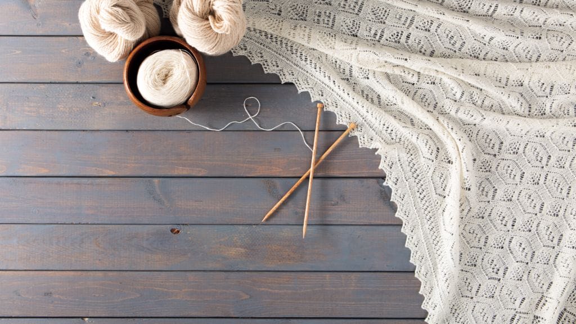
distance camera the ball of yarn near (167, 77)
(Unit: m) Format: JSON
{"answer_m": 1.080}
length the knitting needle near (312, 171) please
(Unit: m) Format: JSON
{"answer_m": 0.253}
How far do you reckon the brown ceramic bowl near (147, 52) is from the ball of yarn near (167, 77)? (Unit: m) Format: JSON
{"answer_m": 0.078}
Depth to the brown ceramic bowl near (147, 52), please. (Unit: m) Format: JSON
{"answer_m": 1.120}
